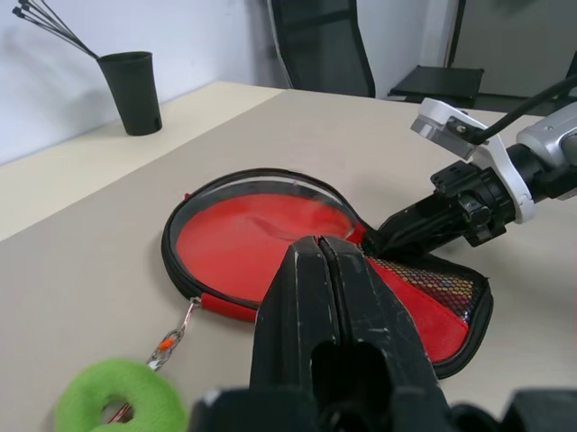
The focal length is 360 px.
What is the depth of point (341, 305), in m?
0.067
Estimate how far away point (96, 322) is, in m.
0.271
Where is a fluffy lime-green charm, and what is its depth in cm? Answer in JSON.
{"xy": [109, 382], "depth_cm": 21.3}
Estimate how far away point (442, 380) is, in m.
0.222
